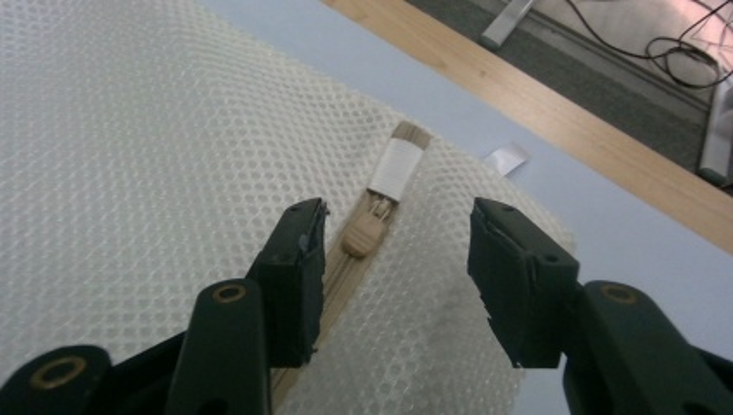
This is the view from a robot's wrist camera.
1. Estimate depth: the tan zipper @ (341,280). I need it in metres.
Looks like 0.120 m.
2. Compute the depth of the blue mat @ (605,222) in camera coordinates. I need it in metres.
I'd estimate 0.159 m.
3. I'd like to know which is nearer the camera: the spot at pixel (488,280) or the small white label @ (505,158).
Looks like the spot at pixel (488,280).
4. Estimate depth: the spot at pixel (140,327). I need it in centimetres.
10.4 cm.
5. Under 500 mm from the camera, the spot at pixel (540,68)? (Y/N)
N
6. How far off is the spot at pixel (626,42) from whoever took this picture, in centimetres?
It's about 133.1 cm away.
